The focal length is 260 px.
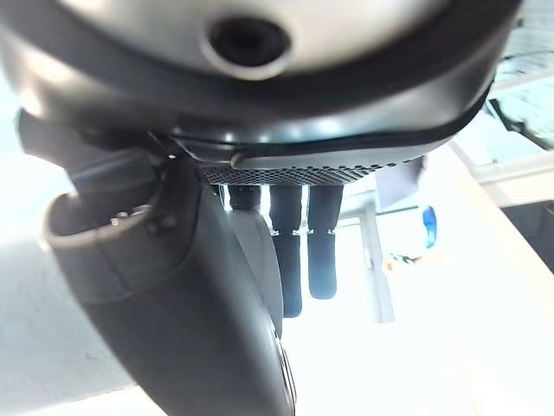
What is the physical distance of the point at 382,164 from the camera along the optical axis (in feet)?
0.245

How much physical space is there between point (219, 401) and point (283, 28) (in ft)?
0.284

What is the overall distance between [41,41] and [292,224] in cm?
12.7

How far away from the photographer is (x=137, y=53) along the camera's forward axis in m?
0.048

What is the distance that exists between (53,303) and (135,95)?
8.1 cm

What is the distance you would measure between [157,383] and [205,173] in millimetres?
56

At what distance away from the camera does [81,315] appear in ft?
0.288

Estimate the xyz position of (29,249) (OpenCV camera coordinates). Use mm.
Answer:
(-81, 10, 86)

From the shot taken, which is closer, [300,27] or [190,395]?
[300,27]

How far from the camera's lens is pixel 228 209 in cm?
14.3

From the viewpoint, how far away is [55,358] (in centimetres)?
10.4

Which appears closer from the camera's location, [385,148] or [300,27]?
[300,27]

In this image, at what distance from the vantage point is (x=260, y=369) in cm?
7.4

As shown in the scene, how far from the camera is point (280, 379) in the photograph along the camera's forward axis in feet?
0.262

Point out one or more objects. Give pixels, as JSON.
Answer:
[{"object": "cup", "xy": [260, 261]}]

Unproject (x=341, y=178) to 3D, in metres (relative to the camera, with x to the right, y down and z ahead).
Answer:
(0.024, -0.014, 0.098)

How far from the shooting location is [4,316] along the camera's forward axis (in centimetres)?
9.7

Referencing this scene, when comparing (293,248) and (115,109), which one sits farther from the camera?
(293,248)
